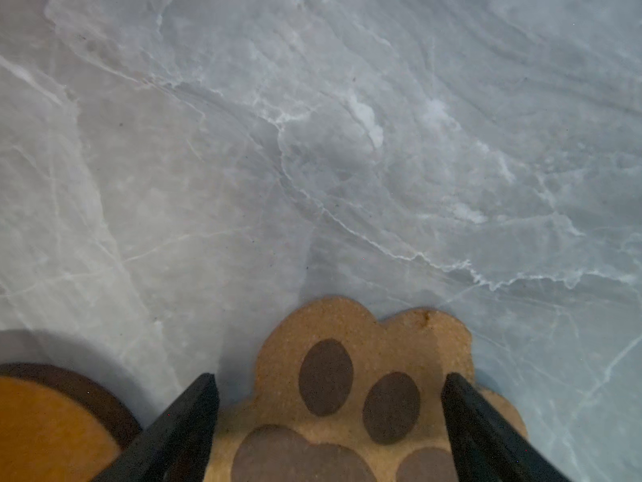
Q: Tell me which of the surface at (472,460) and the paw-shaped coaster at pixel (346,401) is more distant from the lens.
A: the paw-shaped coaster at pixel (346,401)
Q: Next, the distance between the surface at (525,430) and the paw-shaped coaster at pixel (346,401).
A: 7.0 centimeters
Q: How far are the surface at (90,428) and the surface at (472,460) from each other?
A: 12.0 centimeters
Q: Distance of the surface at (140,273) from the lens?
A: 10.8 centimeters
